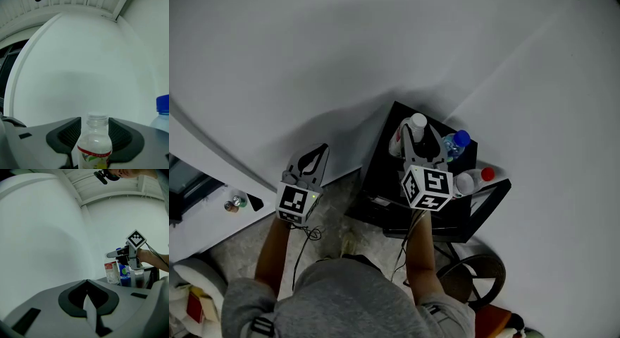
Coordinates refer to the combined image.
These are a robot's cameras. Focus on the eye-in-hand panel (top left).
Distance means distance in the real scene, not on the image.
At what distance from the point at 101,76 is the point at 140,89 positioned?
0.323 m

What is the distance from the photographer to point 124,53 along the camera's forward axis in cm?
45.3

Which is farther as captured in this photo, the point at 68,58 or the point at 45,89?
the point at 68,58

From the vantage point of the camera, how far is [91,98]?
31.9 cm

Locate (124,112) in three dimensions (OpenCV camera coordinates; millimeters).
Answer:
(249, 177, 302)

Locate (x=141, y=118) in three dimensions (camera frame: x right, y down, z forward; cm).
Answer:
(39.2, 23.7, 26.6)

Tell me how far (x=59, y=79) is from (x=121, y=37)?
2.673 ft

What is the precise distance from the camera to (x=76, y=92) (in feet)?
1.064

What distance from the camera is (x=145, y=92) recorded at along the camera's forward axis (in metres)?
0.285

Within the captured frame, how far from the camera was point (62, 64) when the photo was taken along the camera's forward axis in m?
0.367

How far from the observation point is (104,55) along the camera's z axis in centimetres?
41.9

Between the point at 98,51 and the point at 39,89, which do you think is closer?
the point at 39,89

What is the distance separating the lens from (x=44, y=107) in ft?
0.939

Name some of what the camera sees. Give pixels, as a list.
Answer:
- red-banded label (95, 158)

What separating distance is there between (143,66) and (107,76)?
0.316m

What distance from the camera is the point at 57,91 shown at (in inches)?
12.46

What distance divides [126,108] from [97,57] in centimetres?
40.6

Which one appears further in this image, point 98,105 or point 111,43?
point 111,43
